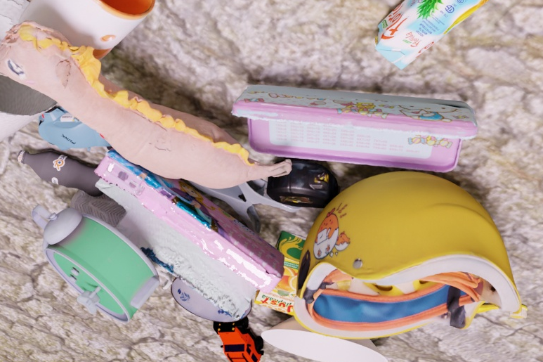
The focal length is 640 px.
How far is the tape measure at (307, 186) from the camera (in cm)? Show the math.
Edges: (267, 181), (339, 186)
Real span ≈ 7.8 cm
Span in pixels = √((339 − 267)² + (186 − 181)²) = 72 px
Distance from the camera = focal length × real span / span in pixels = 640 × 7.8 / 72 = 69.3 cm
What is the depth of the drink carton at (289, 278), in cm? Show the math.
Edges: (296, 235), (273, 310)
Real span ≈ 10.0 cm
Span in pixels = √((296 − 273)² + (310 − 235)²) = 78 px
Distance from the camera = focal length × real span / span in pixels = 640 × 10.0 / 78 = 82.1 cm
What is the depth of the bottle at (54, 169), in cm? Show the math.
Edges: (18, 154), (97, 182)
Real span ≈ 10.1 cm
Span in pixels = √((97 − 18)² + (182 − 154)²) = 84 px
Distance from the camera = focal length × real span / span in pixels = 640 × 10.1 / 84 = 77.0 cm
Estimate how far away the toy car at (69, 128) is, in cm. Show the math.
Edges: (51, 109), (107, 147)
Real span ≈ 7.6 cm
Span in pixels = √((107 − 51)² + (147 − 109)²) = 68 px
Distance from the camera = focal length × real span / span in pixels = 640 × 7.6 / 68 = 71.5 cm
